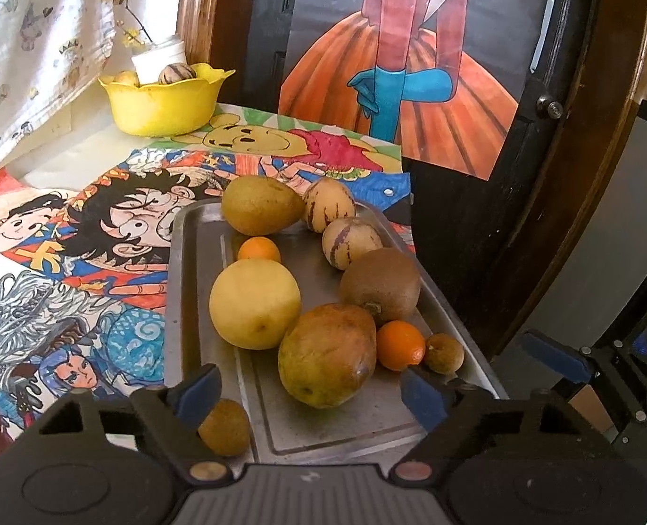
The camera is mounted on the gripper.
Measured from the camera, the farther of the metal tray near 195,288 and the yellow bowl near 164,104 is the yellow bowl.
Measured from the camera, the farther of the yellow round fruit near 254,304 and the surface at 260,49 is the surface at 260,49.
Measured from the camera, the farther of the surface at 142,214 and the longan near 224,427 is the surface at 142,214.
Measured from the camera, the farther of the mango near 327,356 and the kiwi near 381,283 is the kiwi.
